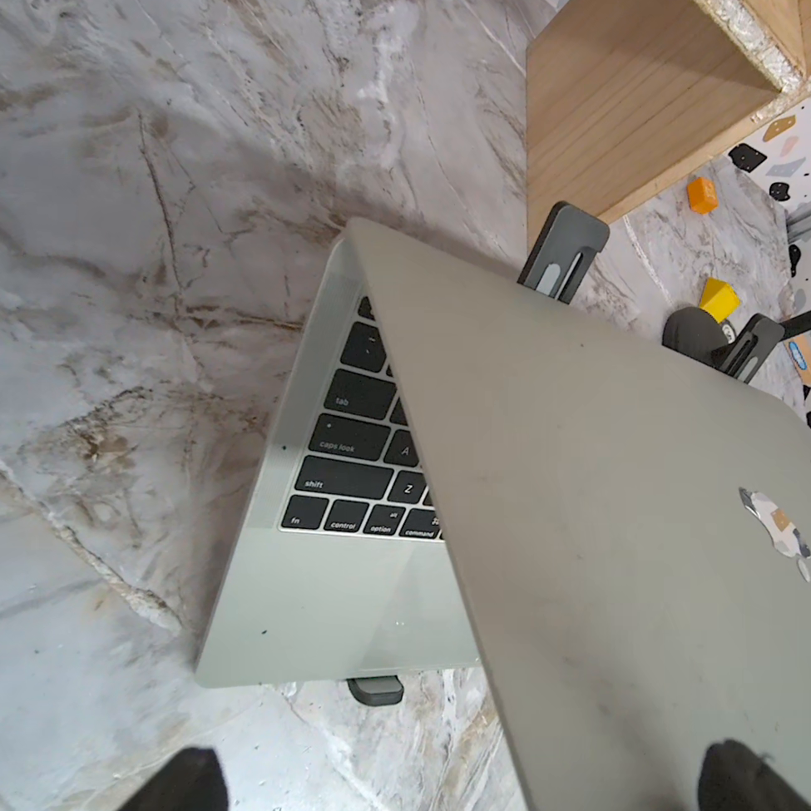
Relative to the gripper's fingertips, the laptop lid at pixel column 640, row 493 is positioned 5.3 centimeters to the right, 0.1 centimeters up and 8.6 centimeters forward.
